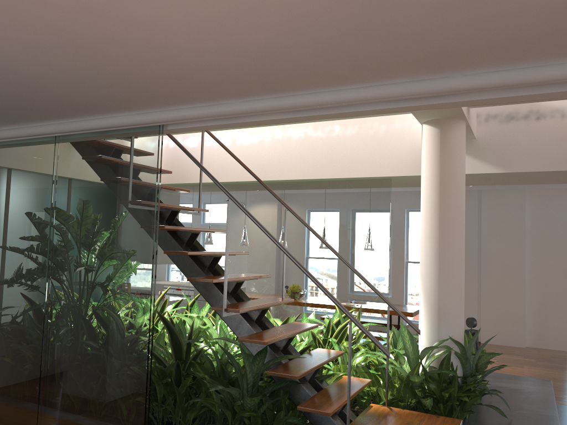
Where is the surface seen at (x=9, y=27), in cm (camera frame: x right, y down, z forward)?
(-101, -68, 181)

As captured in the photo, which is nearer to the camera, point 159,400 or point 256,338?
point 256,338

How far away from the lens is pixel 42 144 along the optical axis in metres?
3.46

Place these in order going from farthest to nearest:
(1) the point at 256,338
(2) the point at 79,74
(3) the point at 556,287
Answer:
(3) the point at 556,287
(1) the point at 256,338
(2) the point at 79,74

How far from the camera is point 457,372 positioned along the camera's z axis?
3.60m

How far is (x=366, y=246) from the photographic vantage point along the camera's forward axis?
4.90 meters

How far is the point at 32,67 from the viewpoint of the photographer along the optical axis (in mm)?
2226

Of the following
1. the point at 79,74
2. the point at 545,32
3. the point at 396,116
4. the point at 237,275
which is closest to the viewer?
the point at 545,32

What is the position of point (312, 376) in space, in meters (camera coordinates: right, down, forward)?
(0.19, 1.05, 3.15)

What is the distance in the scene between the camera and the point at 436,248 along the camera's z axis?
12.0ft

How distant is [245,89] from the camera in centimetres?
245

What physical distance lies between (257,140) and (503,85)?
3548mm

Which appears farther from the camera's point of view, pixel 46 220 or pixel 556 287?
pixel 556 287

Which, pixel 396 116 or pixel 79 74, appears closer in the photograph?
pixel 79 74

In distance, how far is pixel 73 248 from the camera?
10.7 ft

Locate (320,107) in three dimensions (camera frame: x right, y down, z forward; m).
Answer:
(0.19, -0.53, 2.49)

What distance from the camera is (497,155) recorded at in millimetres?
4283

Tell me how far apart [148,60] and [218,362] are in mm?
2185

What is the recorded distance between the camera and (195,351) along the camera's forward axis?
3740 mm

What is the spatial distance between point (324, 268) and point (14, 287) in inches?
111

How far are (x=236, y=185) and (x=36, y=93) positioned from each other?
312cm

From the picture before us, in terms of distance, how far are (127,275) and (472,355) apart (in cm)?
274

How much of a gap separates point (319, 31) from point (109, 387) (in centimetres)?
245
